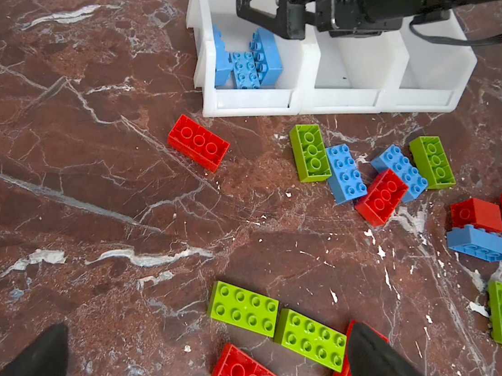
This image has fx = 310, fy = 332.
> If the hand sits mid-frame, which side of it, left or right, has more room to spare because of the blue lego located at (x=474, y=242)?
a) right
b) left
b)
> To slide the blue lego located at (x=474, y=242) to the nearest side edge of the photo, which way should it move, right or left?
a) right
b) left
a)
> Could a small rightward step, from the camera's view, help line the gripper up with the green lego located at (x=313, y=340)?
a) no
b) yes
b)
